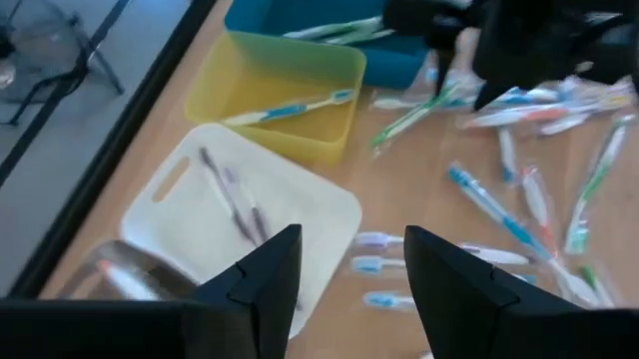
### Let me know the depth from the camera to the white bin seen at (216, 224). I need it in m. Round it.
0.37 metres

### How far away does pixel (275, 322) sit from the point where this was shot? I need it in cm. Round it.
7 centimetres

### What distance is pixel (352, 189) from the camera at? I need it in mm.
375 millimetres

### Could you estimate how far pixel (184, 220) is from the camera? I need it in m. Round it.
0.37 metres

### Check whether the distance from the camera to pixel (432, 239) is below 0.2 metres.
yep

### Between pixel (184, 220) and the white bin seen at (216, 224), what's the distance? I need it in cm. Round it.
4 centimetres

